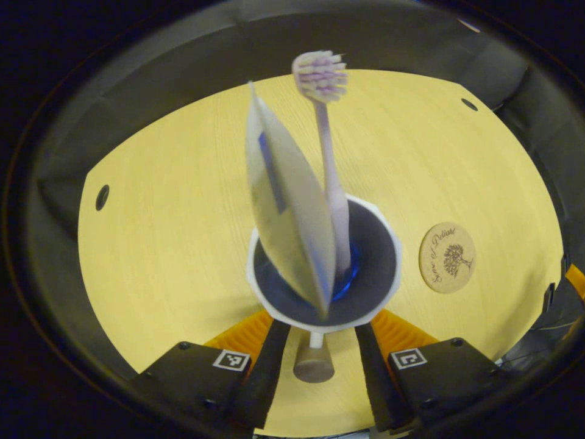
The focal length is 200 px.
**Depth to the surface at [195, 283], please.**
about 0.231 meters

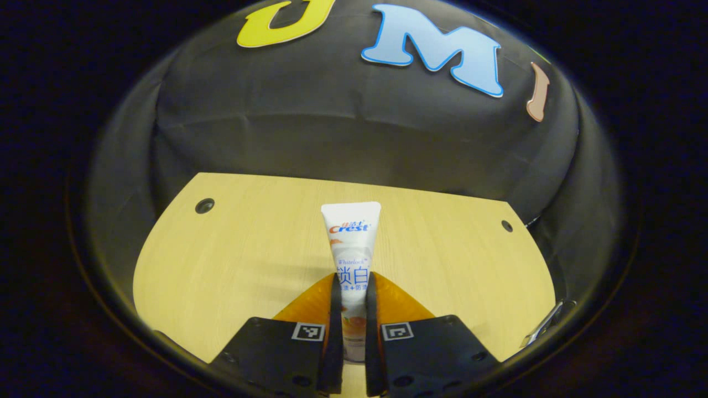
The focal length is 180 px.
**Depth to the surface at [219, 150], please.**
about 0.417 meters

